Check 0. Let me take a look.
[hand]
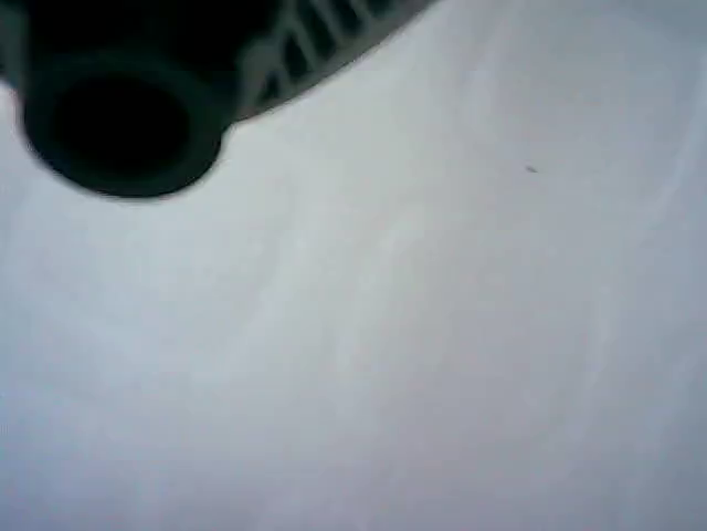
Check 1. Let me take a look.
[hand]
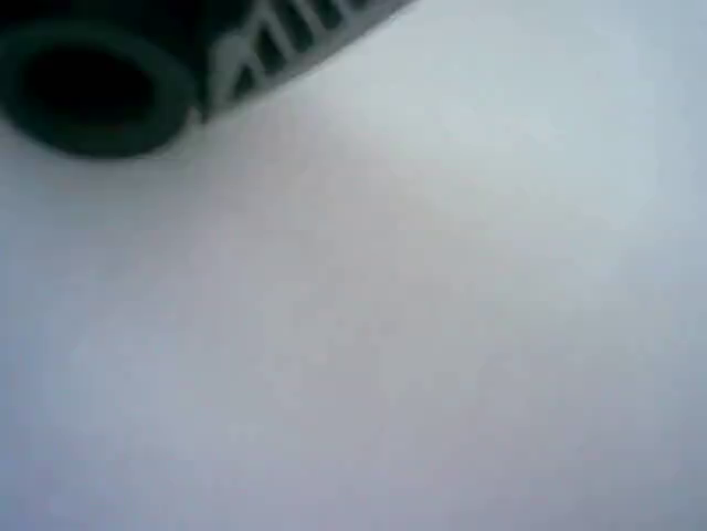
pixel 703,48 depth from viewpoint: 10.3 cm
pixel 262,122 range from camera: 11.5 cm
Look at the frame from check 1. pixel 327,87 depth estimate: 11.0 cm
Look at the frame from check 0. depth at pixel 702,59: 22.8 cm
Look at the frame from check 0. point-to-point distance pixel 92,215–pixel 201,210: 5.1 cm
